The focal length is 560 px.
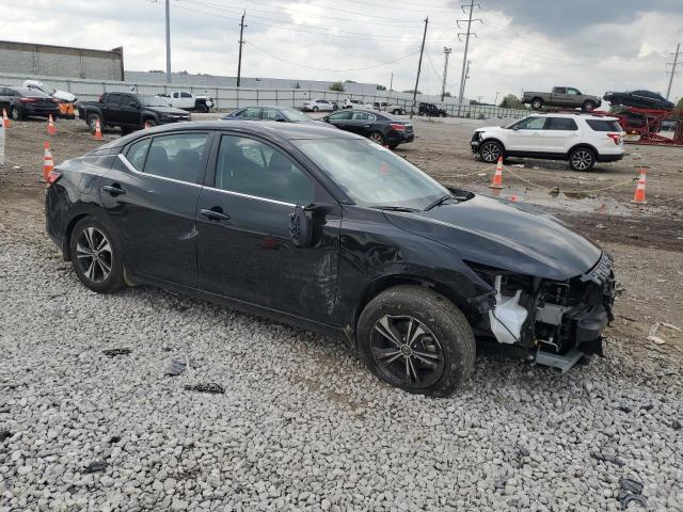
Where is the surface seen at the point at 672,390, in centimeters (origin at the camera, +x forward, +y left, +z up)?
(378, -225, -92)

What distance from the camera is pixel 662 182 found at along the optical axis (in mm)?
15562

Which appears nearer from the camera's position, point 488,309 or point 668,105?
point 488,309

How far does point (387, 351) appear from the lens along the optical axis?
3.59 m

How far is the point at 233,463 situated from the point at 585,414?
216cm

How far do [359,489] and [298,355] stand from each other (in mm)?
1458

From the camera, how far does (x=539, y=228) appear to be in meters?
3.88

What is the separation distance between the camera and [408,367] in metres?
3.55

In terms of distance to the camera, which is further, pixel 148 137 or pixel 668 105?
pixel 668 105

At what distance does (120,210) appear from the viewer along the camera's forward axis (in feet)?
15.4

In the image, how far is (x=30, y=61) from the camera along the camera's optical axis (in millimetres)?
55031

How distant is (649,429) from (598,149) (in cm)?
1562

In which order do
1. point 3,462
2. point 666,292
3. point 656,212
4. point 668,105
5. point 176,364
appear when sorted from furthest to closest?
1. point 668,105
2. point 656,212
3. point 666,292
4. point 176,364
5. point 3,462

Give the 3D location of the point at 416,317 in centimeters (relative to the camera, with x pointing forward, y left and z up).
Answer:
(341, -46, -38)

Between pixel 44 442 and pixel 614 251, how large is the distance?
7.25 metres

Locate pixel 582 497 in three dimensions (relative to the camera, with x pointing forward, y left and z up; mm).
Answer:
(2744, -1186, -1191)

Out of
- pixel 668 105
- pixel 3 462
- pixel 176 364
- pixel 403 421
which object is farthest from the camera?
pixel 668 105

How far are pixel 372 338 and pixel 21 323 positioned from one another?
9.35 feet

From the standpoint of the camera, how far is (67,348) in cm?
404

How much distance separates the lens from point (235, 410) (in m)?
3.36

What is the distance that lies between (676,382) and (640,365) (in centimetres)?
26

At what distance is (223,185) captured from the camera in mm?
4195

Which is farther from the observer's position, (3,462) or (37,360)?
(37,360)
